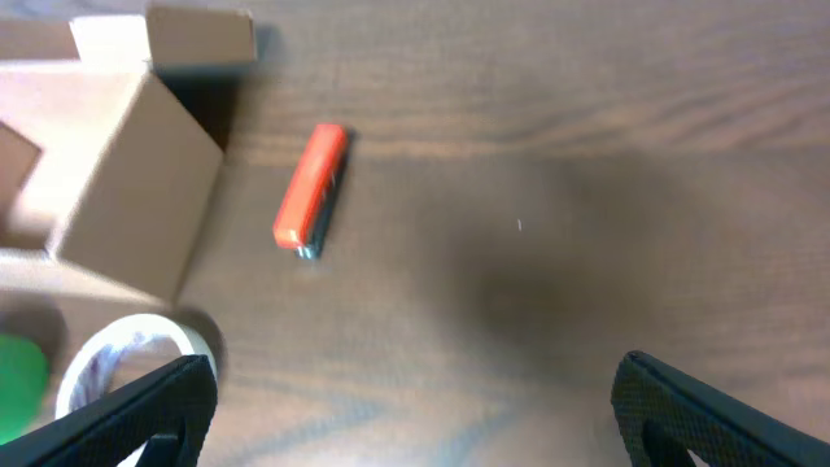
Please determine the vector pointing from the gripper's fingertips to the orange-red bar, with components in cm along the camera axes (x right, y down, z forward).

(-6.6, -8.3, 20.4)

